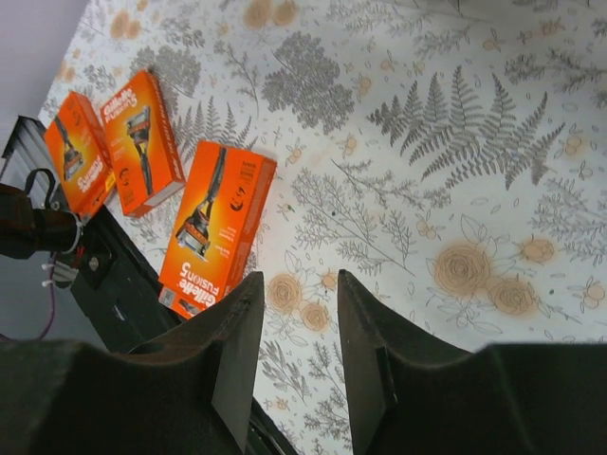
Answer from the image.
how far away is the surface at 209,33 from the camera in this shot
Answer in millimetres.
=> 474 millimetres
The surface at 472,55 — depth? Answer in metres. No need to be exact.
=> 0.31 metres
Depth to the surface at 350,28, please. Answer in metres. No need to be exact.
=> 0.37 metres
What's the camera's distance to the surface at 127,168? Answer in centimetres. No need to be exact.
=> 49 centimetres
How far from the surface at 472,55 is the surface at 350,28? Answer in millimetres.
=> 126 millimetres
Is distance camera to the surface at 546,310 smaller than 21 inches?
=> yes
